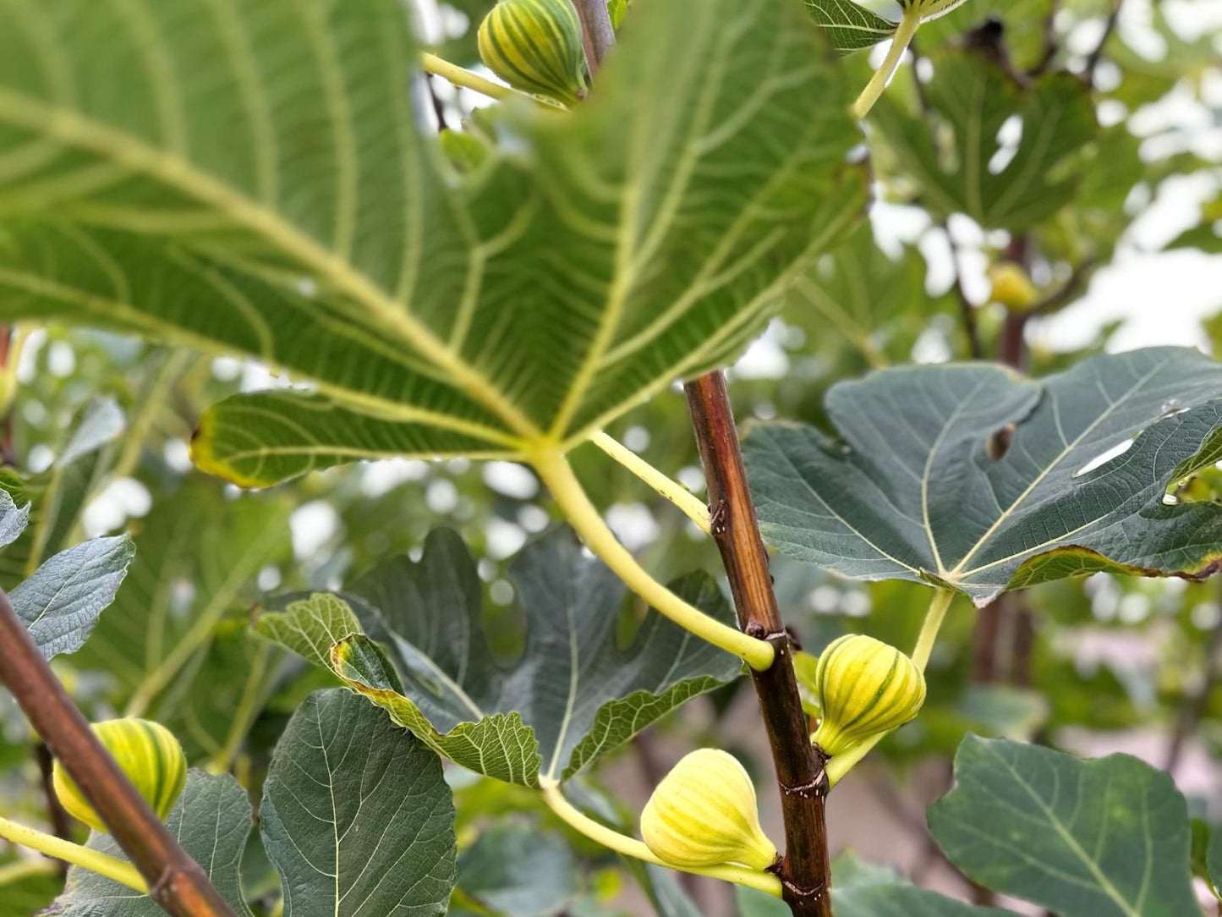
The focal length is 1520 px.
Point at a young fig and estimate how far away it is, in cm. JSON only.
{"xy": [706, 815], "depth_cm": 41.3}
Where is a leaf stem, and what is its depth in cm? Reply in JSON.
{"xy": [644, 851], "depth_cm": 43.7}
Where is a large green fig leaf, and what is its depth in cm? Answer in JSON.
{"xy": [500, 694], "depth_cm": 54.7}
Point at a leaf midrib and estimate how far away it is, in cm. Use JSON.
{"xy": [1051, 469], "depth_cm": 50.7}
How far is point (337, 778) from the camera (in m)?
0.453
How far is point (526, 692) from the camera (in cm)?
54.6
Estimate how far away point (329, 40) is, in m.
0.319
